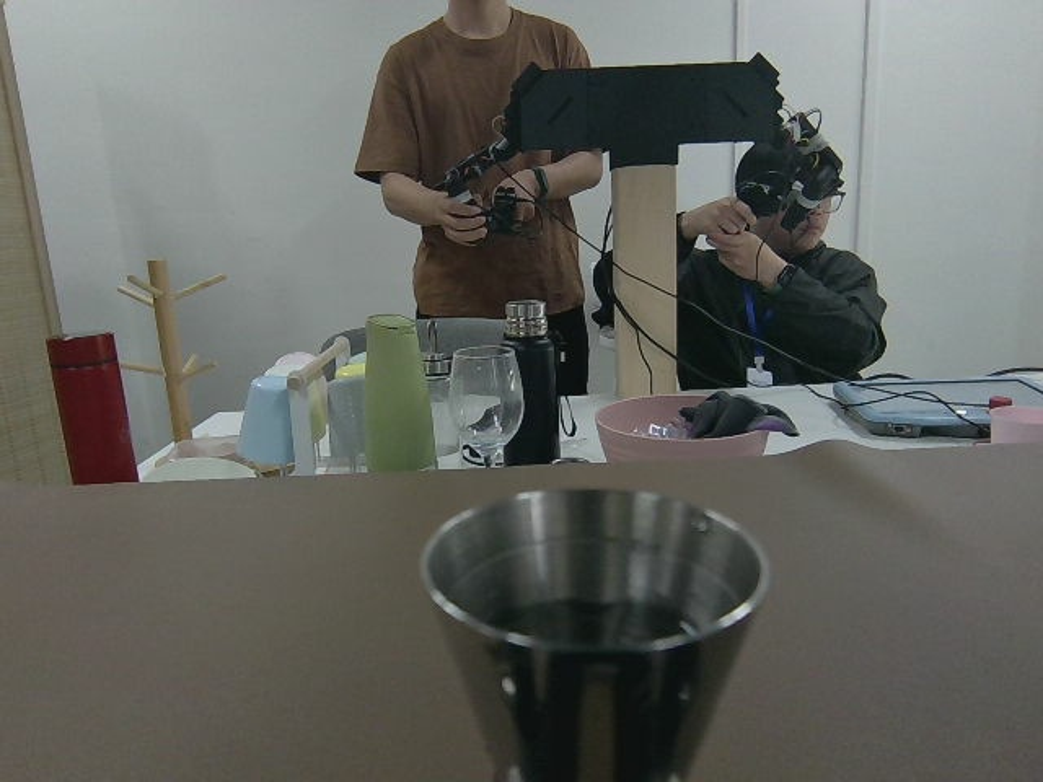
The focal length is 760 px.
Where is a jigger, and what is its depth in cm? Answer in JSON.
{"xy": [595, 606], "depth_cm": 21.4}
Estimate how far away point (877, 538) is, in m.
0.515
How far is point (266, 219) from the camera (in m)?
2.440
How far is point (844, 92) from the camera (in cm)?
247.5
